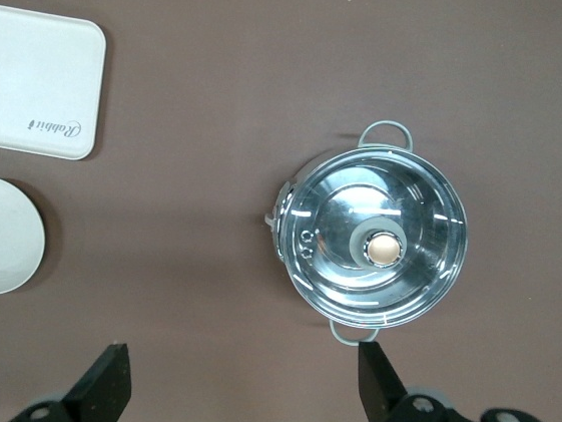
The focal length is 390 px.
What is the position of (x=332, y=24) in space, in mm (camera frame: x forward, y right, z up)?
(602, 80, 291)

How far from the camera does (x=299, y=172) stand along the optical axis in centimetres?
58.9

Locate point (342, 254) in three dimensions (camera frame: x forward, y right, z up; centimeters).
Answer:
(59.3, 9.3, -6.5)

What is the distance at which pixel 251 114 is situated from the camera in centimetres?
61.9

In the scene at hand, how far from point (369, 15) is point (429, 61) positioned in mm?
118

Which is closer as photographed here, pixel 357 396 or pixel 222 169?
pixel 222 169

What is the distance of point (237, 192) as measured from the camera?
2.081ft

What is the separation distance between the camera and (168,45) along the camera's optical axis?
60.5cm

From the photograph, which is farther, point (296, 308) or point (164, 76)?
point (296, 308)

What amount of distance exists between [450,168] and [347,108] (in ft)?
0.633

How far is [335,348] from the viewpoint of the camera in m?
0.666

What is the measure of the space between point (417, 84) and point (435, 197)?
0.658 feet

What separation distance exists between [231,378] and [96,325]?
25.2 cm

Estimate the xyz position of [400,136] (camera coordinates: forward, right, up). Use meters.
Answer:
(0.623, 0.190, 0.119)

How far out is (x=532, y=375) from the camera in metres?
0.671

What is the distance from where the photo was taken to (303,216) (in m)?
0.529

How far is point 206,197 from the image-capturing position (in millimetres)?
635

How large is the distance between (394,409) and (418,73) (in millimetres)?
600

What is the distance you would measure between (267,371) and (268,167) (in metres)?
0.350

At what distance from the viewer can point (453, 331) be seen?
0.662m

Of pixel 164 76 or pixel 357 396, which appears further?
pixel 357 396
